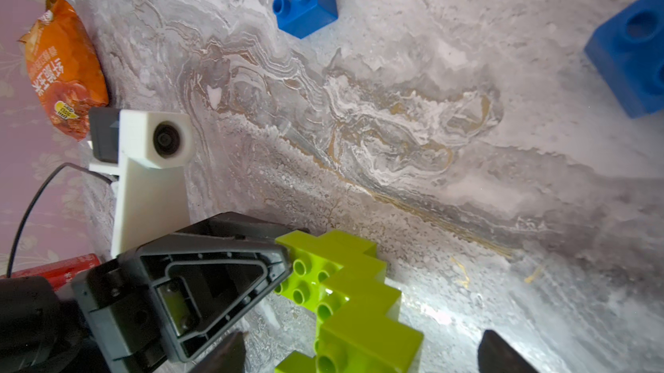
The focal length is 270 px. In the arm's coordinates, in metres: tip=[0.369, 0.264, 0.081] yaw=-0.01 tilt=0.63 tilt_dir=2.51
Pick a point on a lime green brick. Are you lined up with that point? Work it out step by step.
Lime green brick: at (294, 372)
Going straight down, the gripper lands at: (359, 347)
Error right in the image ≈ -0.069 m
Error up in the image ≈ -0.063 m
Image right, in the arm's axes = (cos(yaw), sin(yaw)) = (cos(-0.01), sin(-0.01)) = (1.000, -0.010)
Image up, in the arm's axes = (-sin(yaw), cos(yaw)) = (0.010, 1.000)
Move = error right × image right + error up × image up = -0.069 × (1.000, -0.010) + (-0.063) × (0.010, 1.000) = (-0.070, -0.062) m
Goal = tip + move = (0.369, 0.264) + (-0.070, -0.062) = (0.299, 0.202) m
Distance to move = √((-0.070)² + (-0.062)²) = 0.094 m
Lined up (within 0.02 m)? 0.094 ≥ 0.02, so no
